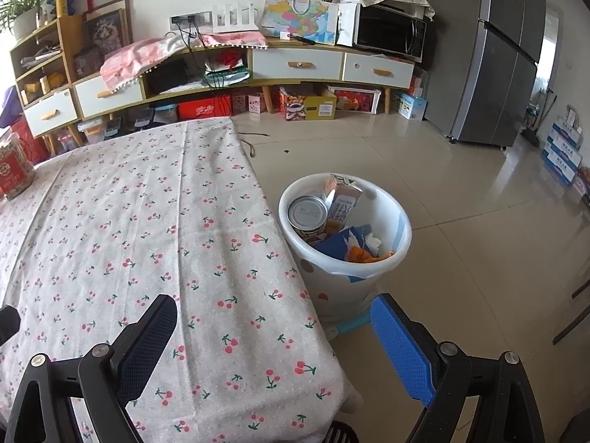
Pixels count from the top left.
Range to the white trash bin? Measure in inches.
12.7 inches.
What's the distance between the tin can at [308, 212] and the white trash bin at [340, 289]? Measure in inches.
4.3 inches.
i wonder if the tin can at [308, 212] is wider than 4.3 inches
No.
